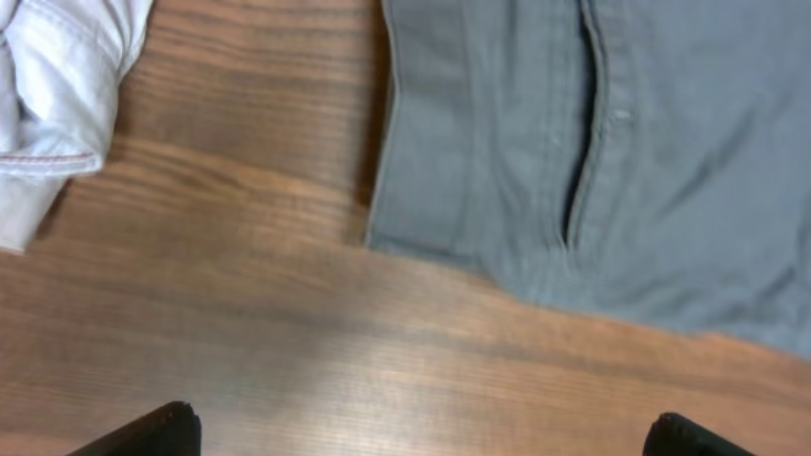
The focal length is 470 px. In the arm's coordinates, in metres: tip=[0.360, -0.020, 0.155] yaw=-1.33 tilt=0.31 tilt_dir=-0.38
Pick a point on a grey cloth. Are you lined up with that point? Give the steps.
Grey cloth: at (635, 161)
Spot straight below the gripper: (368, 263)
Error right in the image: about 0.152 m
Error up in the image: about 0.055 m
Image right, in the arm's axes = (cos(yaw), sin(yaw)) = (cos(-1.33), sin(-1.33)) = (0.238, -0.971)
Image up, in the arm's axes = (-sin(yaw), cos(yaw)) = (0.971, 0.238)
Move = error right * image right + error up * image up = 0.152 * (0.238, -0.971) + 0.055 * (0.971, 0.238) = (0.090, -0.135) m
Target = tip + move = (0.360, -0.020) + (0.090, -0.135) = (0.450, -0.155) m
Length of the move = sqrt(0.090^2 + (-0.135)^2) = 0.162 m
Lined up (within 0.02 m)? 0.162 >= 0.02, so no
